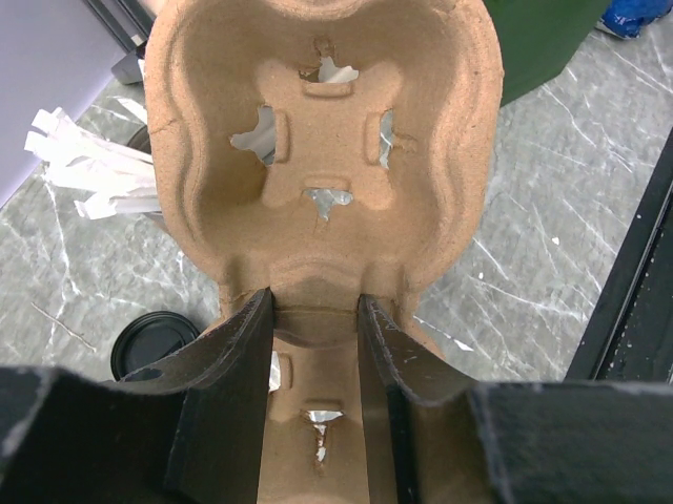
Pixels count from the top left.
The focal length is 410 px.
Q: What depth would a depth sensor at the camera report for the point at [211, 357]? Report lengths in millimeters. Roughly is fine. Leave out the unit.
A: 87
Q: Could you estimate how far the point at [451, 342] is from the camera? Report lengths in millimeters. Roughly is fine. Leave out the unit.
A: 477
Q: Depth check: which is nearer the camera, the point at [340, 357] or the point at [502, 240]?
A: point at [340, 357]
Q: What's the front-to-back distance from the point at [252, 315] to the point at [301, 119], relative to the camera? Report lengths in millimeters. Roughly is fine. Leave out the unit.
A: 45
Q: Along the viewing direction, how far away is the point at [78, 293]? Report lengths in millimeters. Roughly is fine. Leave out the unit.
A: 500
